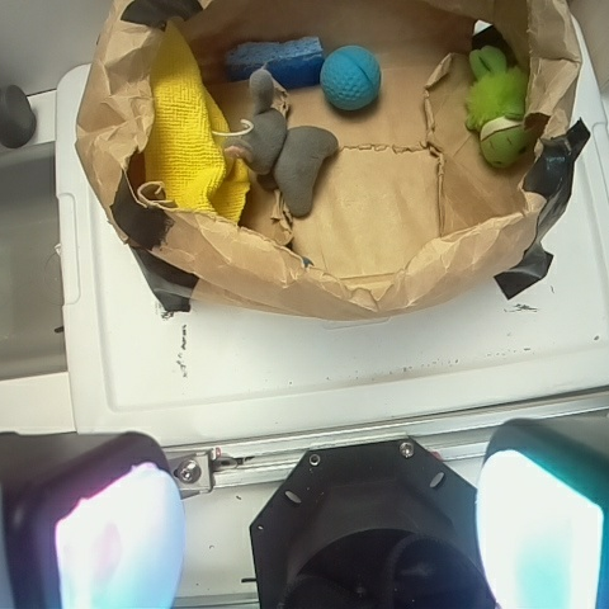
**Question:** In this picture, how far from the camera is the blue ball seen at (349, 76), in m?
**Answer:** 0.268 metres.

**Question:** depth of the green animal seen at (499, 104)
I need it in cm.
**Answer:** 26.6 centimetres.

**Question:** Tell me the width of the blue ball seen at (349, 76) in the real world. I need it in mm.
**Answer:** 40 millimetres.

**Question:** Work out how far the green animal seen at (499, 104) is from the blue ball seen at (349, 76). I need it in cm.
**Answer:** 10.0 centimetres.

